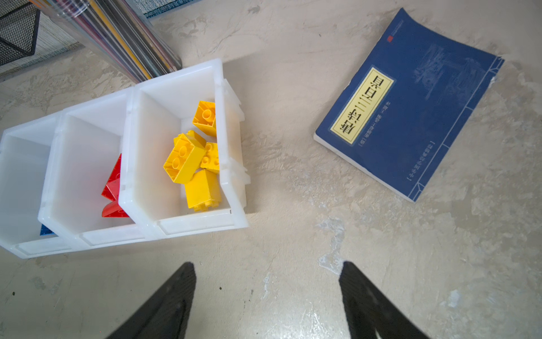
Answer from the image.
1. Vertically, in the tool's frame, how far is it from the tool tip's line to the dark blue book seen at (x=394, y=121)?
Jog 3.1 cm up.
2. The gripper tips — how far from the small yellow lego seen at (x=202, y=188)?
My estimate: 16.7 cm.
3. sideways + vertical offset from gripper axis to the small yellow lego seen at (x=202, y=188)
Move the gripper 8.0 cm left and 4.2 cm down.
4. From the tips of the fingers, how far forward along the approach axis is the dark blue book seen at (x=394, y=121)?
15.8 cm along the approach axis.
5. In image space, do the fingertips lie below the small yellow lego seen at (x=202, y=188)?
Yes.
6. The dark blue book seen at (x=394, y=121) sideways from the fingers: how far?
15.0 cm right, roughly.
